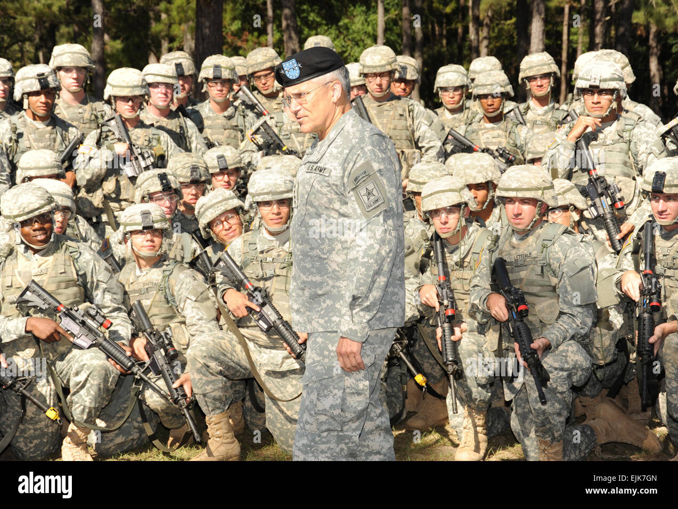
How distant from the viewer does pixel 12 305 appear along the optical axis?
7659 mm

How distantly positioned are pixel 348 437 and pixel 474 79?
8.95 meters

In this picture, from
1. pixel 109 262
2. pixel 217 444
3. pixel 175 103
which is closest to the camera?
pixel 217 444

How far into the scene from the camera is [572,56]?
41.6m

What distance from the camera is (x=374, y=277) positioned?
4481mm

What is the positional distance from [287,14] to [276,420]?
19098 mm

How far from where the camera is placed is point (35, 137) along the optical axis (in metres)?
10.2

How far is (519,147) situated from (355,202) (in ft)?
23.5

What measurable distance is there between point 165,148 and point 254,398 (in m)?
4.07

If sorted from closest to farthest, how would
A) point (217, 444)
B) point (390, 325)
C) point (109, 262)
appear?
1. point (390, 325)
2. point (217, 444)
3. point (109, 262)

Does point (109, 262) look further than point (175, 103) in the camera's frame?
No

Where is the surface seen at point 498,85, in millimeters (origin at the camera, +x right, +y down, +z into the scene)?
(2233, -2368, 11488)

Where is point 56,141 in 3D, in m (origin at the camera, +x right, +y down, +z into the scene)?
(-3.57, -1.43, 10.34)

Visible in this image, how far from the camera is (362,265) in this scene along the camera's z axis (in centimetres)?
444

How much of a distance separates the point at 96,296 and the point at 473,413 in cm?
366

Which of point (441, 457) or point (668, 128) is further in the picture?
point (668, 128)

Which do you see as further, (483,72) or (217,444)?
(483,72)

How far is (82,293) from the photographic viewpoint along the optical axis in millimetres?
7742

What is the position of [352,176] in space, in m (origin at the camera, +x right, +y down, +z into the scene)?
(0.08, -0.43, 4.54)

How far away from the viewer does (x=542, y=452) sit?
6.69 meters

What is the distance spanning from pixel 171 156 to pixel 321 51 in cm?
595

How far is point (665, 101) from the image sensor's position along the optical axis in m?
34.3

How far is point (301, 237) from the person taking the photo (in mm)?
4738
